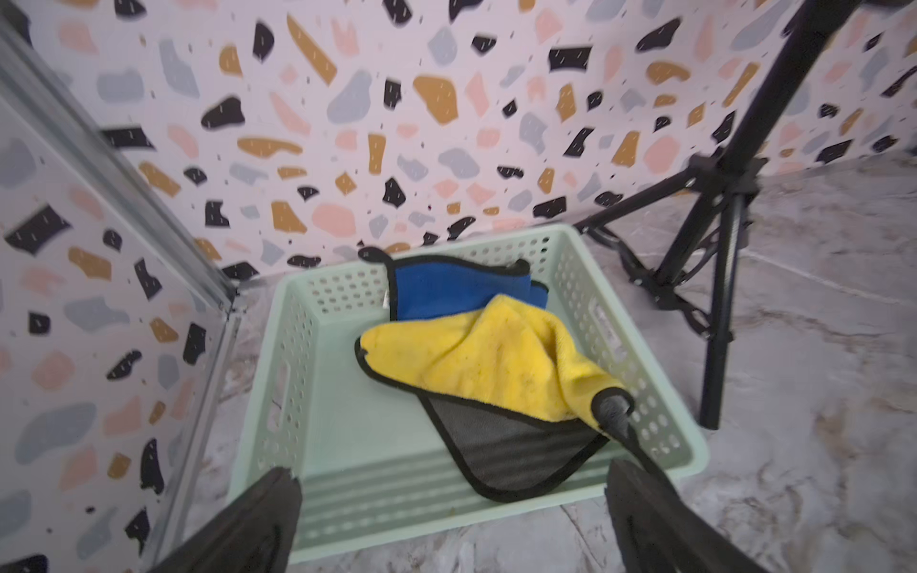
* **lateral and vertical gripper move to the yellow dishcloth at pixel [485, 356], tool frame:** 34 mm right and 119 mm down
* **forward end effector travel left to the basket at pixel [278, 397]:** 162 mm
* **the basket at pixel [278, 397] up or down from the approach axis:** down
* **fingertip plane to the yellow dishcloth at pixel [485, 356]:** 210 mm
